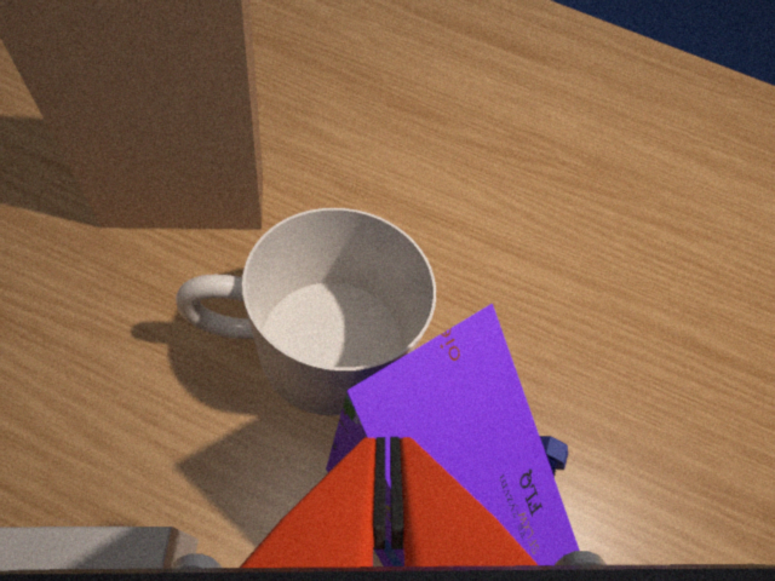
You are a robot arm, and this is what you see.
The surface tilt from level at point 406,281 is 87°.
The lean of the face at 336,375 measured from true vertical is 1°.
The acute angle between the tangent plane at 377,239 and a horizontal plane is 88°.
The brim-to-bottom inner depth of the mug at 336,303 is 5.8 cm.
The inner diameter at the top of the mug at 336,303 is 7.8 cm.
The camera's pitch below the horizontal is 56°.
